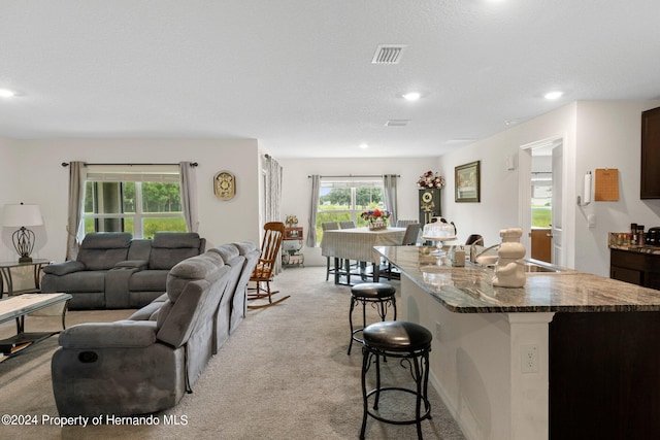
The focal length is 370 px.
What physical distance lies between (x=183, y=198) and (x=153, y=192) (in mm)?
641

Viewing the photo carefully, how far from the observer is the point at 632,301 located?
1430mm

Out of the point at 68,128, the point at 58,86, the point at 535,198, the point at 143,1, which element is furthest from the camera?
the point at 535,198

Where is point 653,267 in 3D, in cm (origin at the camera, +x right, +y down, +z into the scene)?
(285, 42, 324)

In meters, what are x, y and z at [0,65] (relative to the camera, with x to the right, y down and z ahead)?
(-2.43, -1.14, 2.72)

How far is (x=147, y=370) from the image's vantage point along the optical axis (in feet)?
7.46

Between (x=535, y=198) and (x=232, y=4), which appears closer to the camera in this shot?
(x=232, y=4)

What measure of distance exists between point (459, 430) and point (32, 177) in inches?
264

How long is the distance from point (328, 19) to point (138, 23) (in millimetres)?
1099

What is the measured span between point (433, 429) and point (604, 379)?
95cm

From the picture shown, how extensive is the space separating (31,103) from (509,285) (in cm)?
460

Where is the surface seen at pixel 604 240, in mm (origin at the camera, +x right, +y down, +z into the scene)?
(2881, 216, 3855)

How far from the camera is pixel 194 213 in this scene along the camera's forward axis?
5.82 meters

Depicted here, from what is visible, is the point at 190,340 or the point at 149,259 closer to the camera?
the point at 190,340

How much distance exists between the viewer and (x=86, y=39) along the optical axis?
7.65ft

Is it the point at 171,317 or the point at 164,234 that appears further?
the point at 164,234

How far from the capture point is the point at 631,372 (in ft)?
5.22

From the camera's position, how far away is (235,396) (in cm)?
254

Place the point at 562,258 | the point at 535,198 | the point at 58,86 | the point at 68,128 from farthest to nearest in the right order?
the point at 535,198 > the point at 68,128 > the point at 562,258 > the point at 58,86

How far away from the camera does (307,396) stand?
99.7 inches

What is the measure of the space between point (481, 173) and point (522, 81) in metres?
3.02

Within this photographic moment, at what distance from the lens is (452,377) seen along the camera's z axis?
2297mm

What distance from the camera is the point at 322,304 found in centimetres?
488
